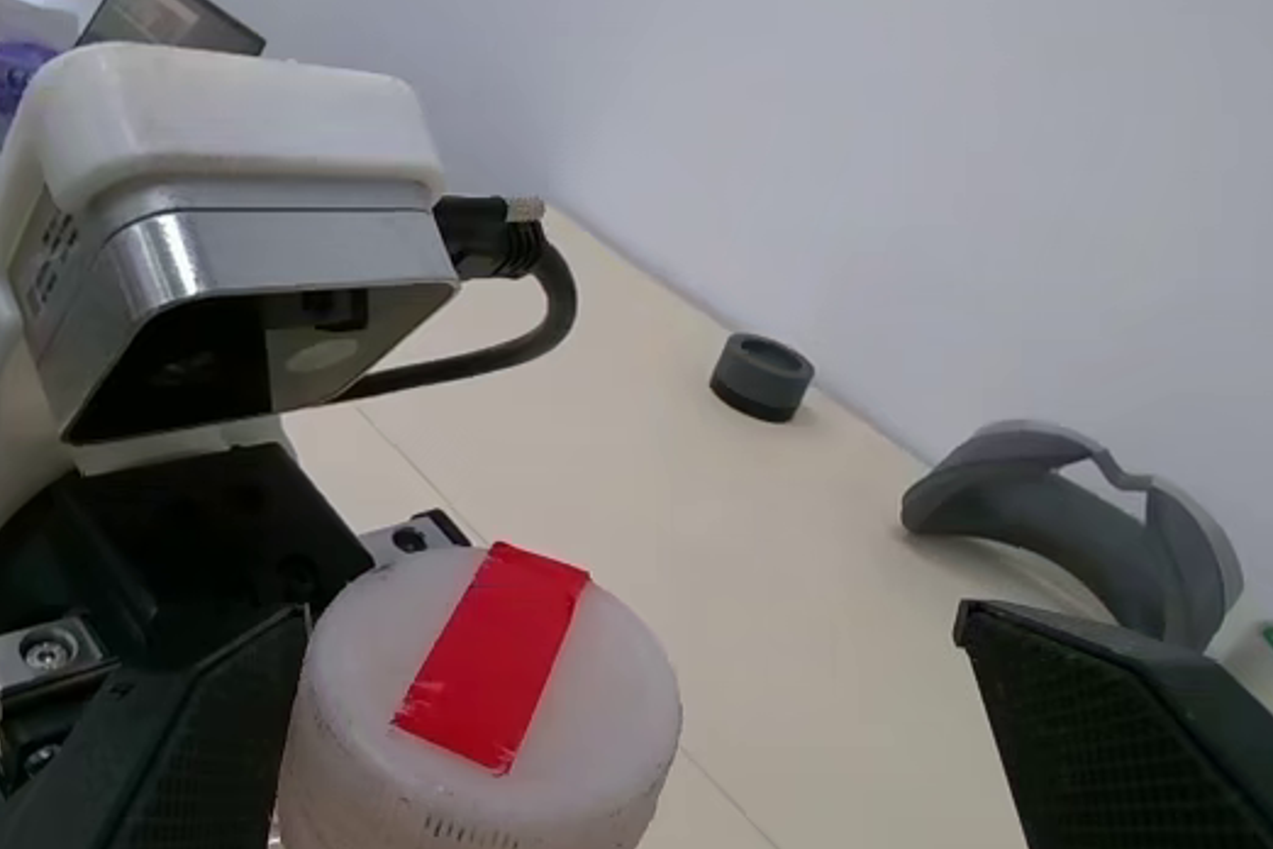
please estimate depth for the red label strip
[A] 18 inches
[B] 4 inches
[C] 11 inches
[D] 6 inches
B
